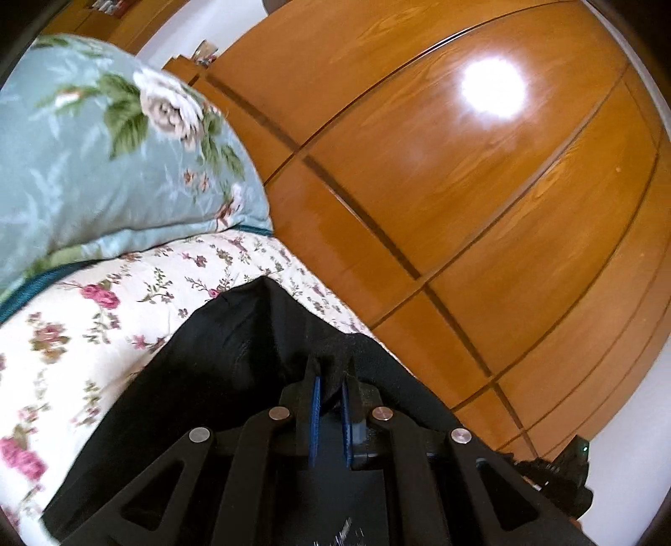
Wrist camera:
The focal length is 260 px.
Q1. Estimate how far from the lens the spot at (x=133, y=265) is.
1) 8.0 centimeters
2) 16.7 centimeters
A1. 2)

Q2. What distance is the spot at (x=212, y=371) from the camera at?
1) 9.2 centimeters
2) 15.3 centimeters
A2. 2)

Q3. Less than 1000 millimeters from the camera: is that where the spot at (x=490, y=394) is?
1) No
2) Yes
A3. 2)

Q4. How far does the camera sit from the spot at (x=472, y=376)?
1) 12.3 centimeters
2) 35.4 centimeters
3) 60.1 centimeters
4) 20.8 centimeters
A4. 3)

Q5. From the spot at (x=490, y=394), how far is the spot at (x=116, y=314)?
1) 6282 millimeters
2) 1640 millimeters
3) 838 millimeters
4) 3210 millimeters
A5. 3)

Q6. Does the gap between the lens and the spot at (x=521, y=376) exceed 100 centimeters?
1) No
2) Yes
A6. 1)

